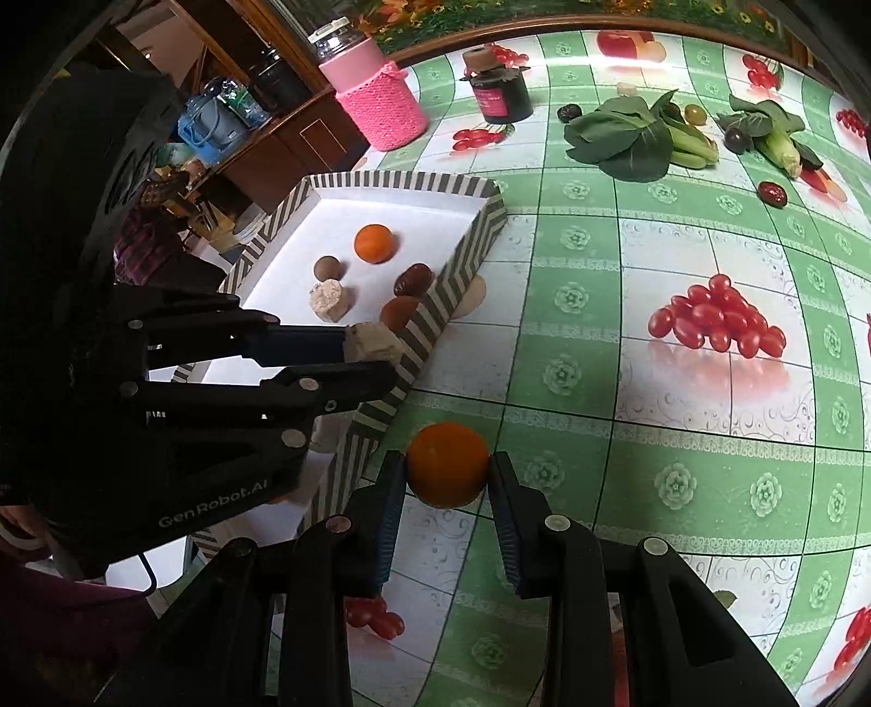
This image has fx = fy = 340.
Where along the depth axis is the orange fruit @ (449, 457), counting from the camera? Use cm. approx. 10.9 centimetres
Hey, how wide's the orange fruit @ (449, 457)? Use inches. approx. 1.1 inches
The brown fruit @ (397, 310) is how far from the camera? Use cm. approx. 19.3 centimetres
